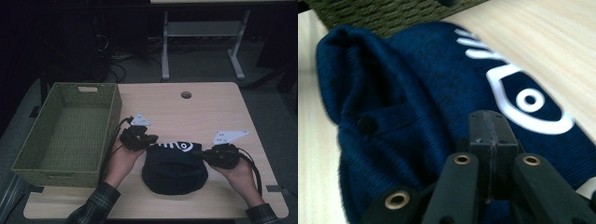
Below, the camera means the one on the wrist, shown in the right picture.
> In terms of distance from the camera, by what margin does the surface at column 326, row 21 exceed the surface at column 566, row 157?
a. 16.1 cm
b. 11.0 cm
a
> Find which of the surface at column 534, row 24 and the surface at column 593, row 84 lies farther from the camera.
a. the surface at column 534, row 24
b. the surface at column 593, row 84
a
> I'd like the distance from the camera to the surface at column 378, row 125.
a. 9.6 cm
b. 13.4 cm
b
